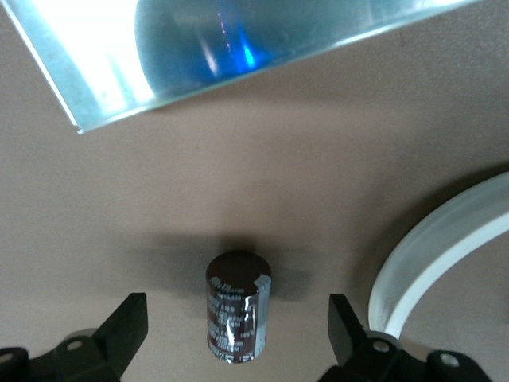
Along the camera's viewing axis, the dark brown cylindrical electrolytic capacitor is 13 cm out.
